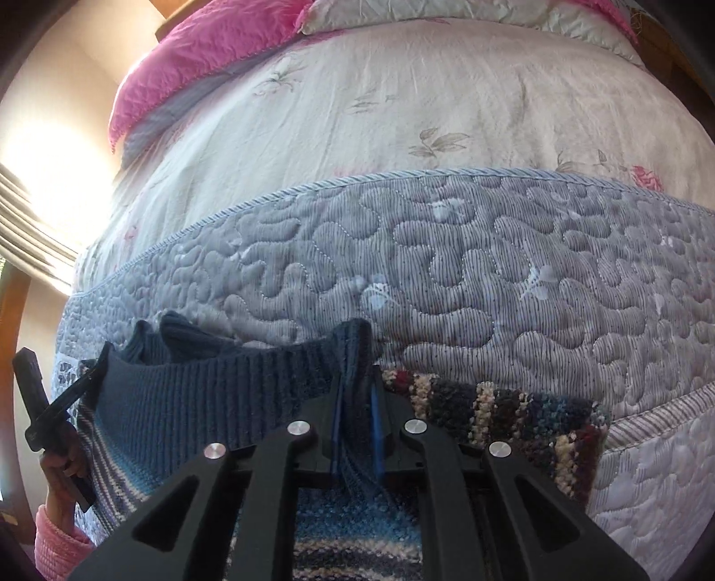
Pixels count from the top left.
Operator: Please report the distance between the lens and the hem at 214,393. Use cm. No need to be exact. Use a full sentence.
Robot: Seen from the camera, the hem at 214,393 lies at a depth of 14 cm.
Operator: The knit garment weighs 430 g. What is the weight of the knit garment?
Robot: The knit garment weighs 430 g.
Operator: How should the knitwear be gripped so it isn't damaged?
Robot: Gently, without snagging or stretching the yarn
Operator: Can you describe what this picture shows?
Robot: A black gripper holds a dark blue and striped knit garment over a bed with a grey quilted cover, while a hand at the left holds another black tool against the garment.
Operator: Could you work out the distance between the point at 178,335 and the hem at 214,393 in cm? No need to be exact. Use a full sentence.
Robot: Going straight from the point at 178,335 to the hem at 214,393 covers 5 cm.
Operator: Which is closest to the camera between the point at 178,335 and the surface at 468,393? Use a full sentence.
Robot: Of the point at 178,335 and the surface at 468,393, nearest the camera position is the surface at 468,393.
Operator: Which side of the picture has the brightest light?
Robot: The left side
